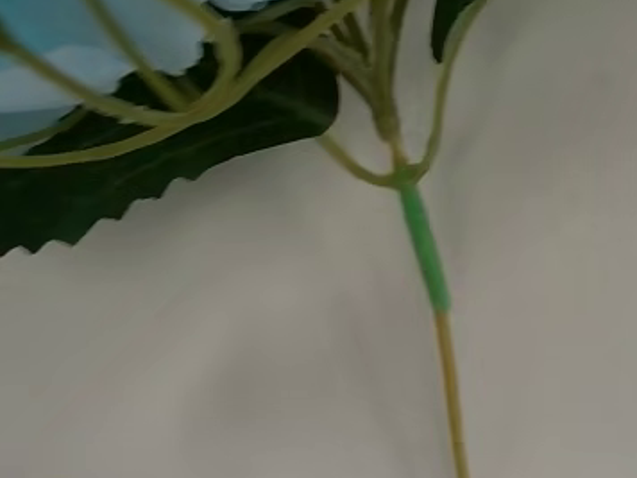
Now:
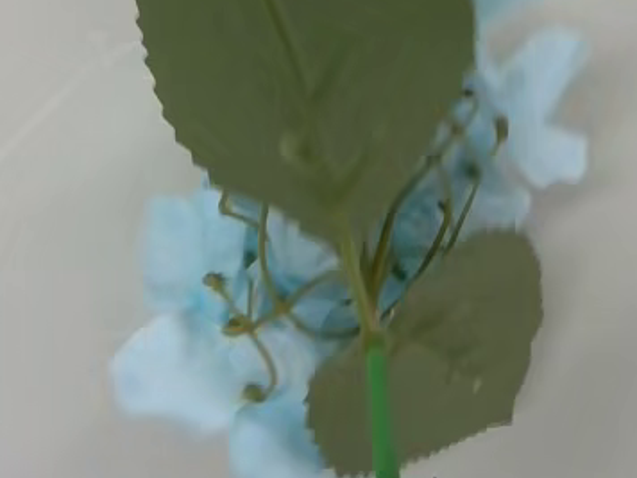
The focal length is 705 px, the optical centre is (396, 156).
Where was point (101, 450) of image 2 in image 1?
out of view
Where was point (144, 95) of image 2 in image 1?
out of view
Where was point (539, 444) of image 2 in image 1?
out of view
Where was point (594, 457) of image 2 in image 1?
out of view
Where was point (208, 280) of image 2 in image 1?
out of view
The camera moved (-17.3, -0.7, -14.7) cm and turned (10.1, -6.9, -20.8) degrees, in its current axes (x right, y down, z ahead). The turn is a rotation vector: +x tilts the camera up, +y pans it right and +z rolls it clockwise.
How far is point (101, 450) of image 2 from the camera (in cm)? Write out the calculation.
In image 1: out of view, so can't triangulate
Estimated depth ≈ 26.6 cm
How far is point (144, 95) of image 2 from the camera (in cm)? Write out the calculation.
In image 1: out of view, so can't triangulate
Estimated depth ≈ 25.9 cm
